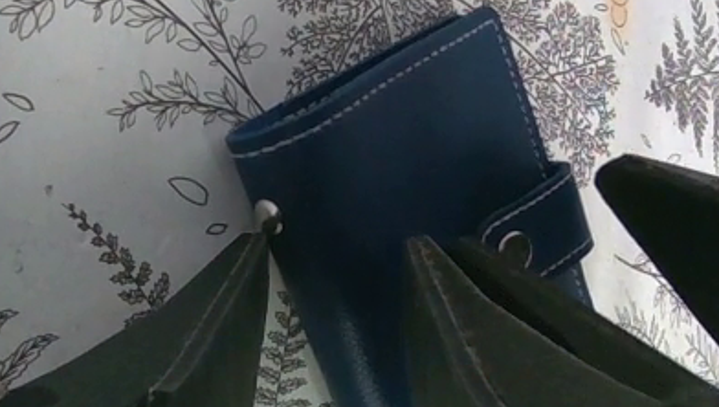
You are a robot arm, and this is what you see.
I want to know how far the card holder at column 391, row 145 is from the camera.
157 millimetres
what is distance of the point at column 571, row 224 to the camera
187 millimetres
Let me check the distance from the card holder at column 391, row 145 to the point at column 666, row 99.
135 millimetres
